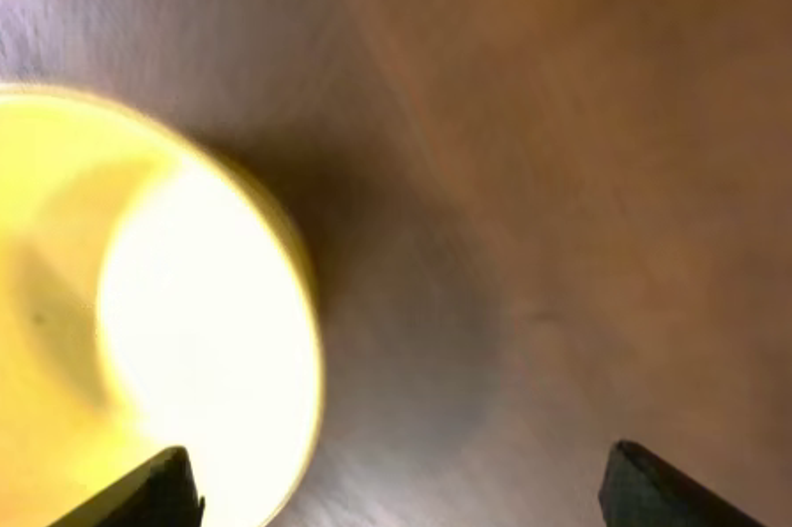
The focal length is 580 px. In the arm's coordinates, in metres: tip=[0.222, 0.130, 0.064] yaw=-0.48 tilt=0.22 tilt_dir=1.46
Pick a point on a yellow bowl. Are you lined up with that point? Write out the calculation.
Yellow bowl: pixel (76, 312)
Spot straight below the gripper: (425, 321)
Error right in the image ≈ -0.106 m
Error up in the image ≈ 0.001 m
Image right, in the arm's axes = (cos(yaw), sin(yaw)) = (cos(-0.48), sin(-0.48)) = (0.887, -0.462)
Image up, in the arm's axes = (-sin(yaw), cos(yaw)) = (0.462, 0.887)
Move = error right * image right + error up * image up = -0.106 * (0.887, -0.462) + 0.001 * (0.462, 0.887) = (-0.094, 0.050) m
New position = tip + move = (0.222, 0.130) + (-0.094, 0.050) = (0.128, 0.180) m
Length of the move = sqrt((-0.094)^2 + 0.050^2) = 0.106 m
Lined up (within 0.02 m)? 0.106 >= 0.02, so no
